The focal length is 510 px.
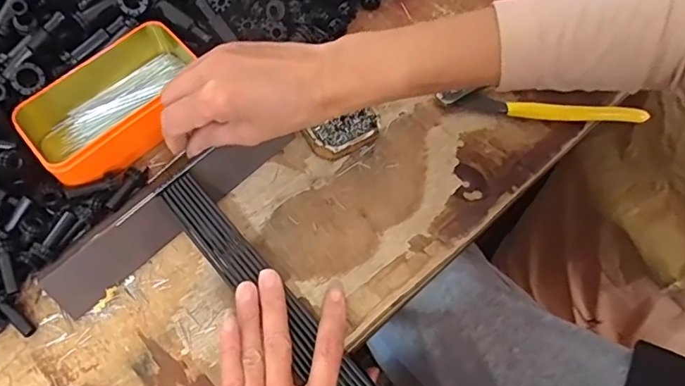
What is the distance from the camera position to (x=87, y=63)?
1.332 ft

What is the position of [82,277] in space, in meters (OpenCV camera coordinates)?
(-0.187, 0.061, 0.353)

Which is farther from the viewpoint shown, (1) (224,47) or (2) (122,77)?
(2) (122,77)

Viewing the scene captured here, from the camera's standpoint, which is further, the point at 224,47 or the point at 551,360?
the point at 551,360

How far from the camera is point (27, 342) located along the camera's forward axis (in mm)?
350

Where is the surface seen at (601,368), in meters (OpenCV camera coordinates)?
(0.218, 0.149, 0.451)

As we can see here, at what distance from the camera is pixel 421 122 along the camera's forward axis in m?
0.435

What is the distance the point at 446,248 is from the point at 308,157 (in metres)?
0.131

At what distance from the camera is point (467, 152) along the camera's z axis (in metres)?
0.421

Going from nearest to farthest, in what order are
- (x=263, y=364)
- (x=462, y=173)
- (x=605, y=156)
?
(x=263, y=364)
(x=462, y=173)
(x=605, y=156)

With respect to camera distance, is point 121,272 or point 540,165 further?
point 540,165

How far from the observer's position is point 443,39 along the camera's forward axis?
330 mm

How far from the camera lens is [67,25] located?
1.347 ft

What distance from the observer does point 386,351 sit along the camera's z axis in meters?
0.507

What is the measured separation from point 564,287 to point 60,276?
0.670 metres

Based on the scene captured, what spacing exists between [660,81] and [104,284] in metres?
0.400

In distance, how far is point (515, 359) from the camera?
43.4 cm

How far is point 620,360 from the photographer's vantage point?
46.3 cm

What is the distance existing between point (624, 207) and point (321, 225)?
407 millimetres

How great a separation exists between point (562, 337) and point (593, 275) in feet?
0.966

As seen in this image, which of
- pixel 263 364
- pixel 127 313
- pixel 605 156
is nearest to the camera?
pixel 263 364

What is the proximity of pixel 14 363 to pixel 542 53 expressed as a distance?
41.1cm

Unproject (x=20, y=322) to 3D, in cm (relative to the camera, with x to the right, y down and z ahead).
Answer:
(-23.1, 9.3, 34.7)
